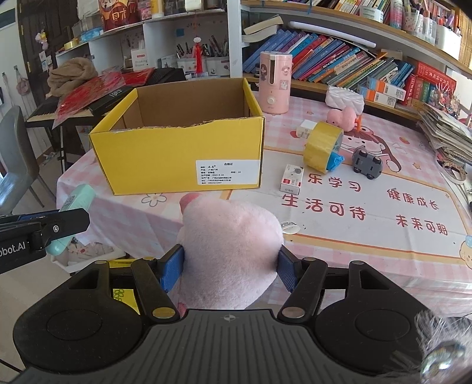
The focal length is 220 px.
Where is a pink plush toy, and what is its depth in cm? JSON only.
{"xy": [232, 242], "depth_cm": 11.7}
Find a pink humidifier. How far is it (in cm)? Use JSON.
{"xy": [276, 64], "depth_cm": 45.2}
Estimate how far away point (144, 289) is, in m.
0.067
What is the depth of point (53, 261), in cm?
84.7
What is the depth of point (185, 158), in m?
0.295
